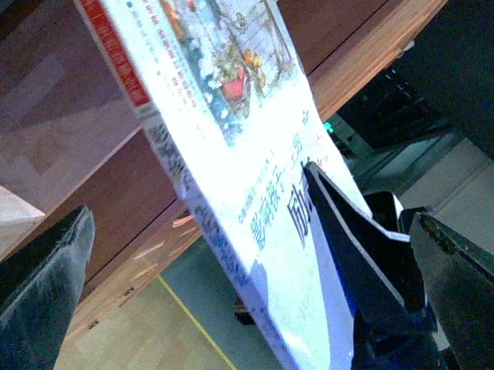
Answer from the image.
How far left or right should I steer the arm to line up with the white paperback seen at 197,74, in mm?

For the white paperback seen at 197,74: 15 millimetres left.

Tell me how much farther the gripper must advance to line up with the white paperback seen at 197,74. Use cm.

Roughly 5.3 centimetres ahead of the tips.

